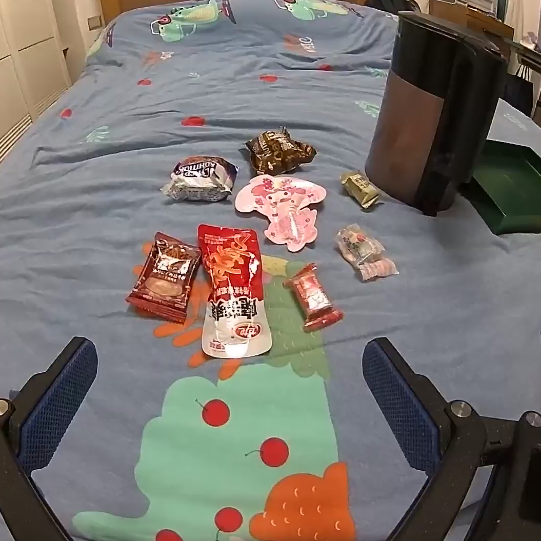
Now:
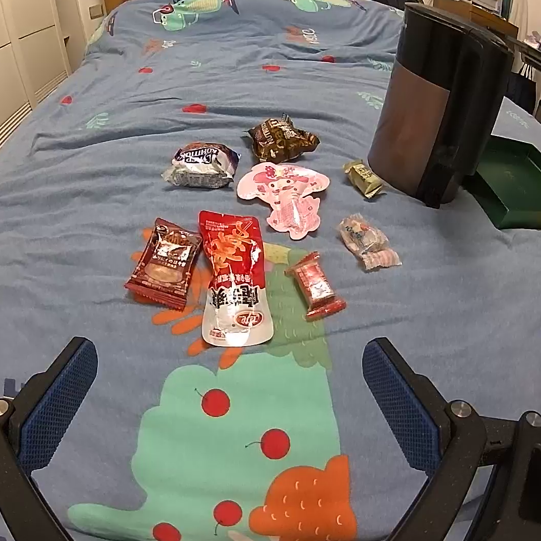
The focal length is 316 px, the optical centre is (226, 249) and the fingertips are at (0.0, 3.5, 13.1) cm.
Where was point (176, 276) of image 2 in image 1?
[177, 289]
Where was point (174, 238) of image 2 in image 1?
[174, 252]
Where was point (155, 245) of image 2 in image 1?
[155, 259]
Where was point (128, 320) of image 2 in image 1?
[131, 333]
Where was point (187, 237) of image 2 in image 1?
[186, 251]
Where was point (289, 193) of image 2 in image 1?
[287, 205]
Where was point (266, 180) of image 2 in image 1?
[264, 192]
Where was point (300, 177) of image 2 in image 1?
[298, 189]
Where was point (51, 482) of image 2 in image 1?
[58, 492]
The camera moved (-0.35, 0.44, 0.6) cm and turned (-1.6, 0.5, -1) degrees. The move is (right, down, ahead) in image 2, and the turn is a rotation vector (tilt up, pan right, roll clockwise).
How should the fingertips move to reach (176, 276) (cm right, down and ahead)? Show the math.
Same point in image 1: (177, 289)
Lens distortion: small
With the camera's turn undone = (177, 289) rotated by (1.6, -0.5, 1) degrees = (174, 279)
Shift in y = 279 - 276 = 3 px, too small to triangulate
Estimated depth ≈ 28.1 cm
Right of the camera = (x - centre x) × depth / focal length = (176 - 226) × 28.1 / 316 = -4.4 cm
Down from the camera = (y - centre y) × depth / focal length = (276 - 249) × 28.1 / 316 = 2.4 cm
Offset = (right, down, depth) - fingertips = (-4.4, 2.4, 28.1) - (0.0, 3.5, 13.1) = (-4.4, -1.1, 15.0) cm
Between the fingers? no
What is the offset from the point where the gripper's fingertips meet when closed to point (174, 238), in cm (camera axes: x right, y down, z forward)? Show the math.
Same point in image 1: (174, 252)
Lens distortion: small
With the camera's turn undone = (174, 252) rotated by (1.6, -0.5, 1) degrees = (171, 242)
Shift in y = 242 - 238 = 4 px, too small to triangulate
Estimated depth ≈ 30.3 cm
Right of the camera = (x - centre x) × depth / focal length = (174 - 226) × 30.3 / 316 = -5.0 cm
Down from the camera = (y - centre y) × depth / focal length = (238 - 249) × 30.3 / 316 = -1.1 cm
Offset = (right, down, depth) - fingertips = (-5.0, -1.1, 30.3) - (0.0, 3.5, 13.1) = (-5.0, -4.6, 17.2) cm
Between the fingers? no
